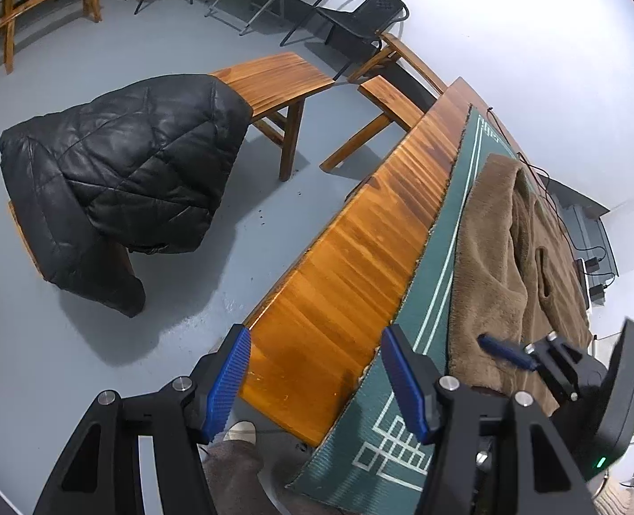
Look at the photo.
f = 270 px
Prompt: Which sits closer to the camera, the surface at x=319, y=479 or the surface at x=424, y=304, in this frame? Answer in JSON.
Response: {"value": "surface at x=319, y=479"}

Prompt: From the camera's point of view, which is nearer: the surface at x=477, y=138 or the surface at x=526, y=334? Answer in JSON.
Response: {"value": "surface at x=526, y=334"}

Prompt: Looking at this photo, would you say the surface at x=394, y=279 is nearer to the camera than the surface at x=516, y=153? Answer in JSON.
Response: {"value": true}

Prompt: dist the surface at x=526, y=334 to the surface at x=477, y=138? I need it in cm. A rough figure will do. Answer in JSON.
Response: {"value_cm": 36}

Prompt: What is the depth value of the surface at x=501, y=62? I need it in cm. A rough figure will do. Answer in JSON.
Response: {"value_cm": 120}

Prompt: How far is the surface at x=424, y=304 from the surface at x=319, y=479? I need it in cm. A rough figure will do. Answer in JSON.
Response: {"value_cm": 15}

